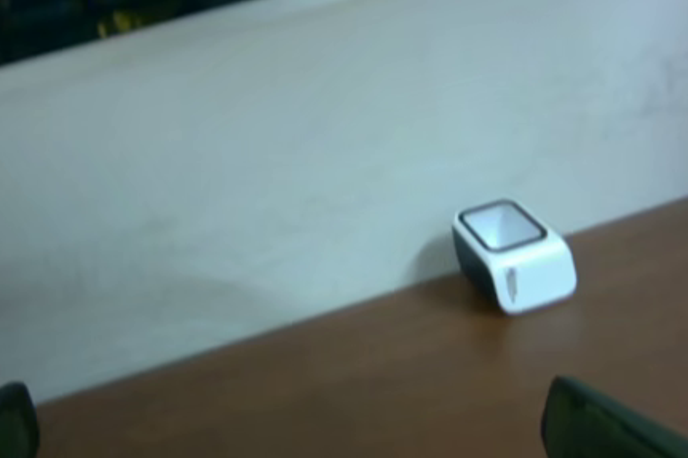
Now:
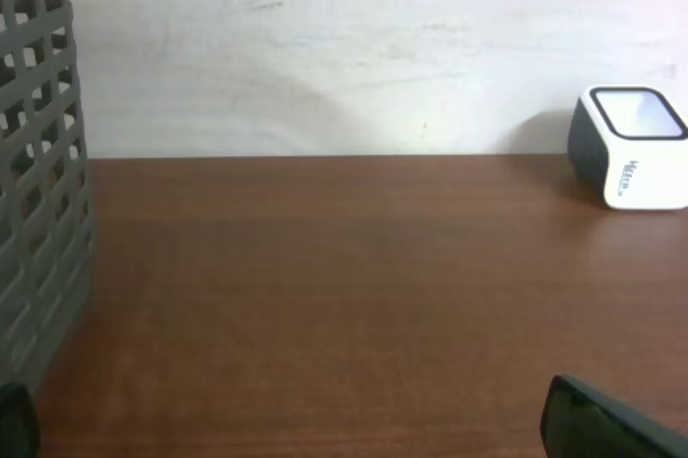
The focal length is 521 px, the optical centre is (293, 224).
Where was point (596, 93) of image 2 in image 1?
[463, 216]
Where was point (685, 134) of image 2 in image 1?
[544, 234]
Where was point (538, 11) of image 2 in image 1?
[393, 164]
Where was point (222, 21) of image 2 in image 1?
[127, 247]
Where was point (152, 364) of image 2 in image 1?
out of view
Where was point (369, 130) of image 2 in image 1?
[287, 299]
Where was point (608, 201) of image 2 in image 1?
[506, 310]
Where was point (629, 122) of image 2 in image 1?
[497, 234]
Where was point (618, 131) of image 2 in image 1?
[490, 246]
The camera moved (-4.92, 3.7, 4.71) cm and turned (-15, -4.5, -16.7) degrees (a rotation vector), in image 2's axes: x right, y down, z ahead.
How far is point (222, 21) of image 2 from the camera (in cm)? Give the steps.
Same point in image 1: (127, 247)
Lens distortion: small
Without the rotation = (127, 247) rotated by (15, 4.5, 16.7) degrees = (186, 68)
Shift in y = 68 - 21 = 47 px
Pixels from centre = 68 - 224 = -156 px
Depth = (focal length * move down - pixels from centre * move ahead) / shift = (521 * 3.7 - (-156) * 4.71) / 47 = (1927.7 - (-734.76)) / 47 = 2662.46 / 47 = 56.6 cm
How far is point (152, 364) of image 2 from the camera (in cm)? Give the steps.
Same point in image 1: out of view, so can't triangulate
Depth: about 33.8 cm
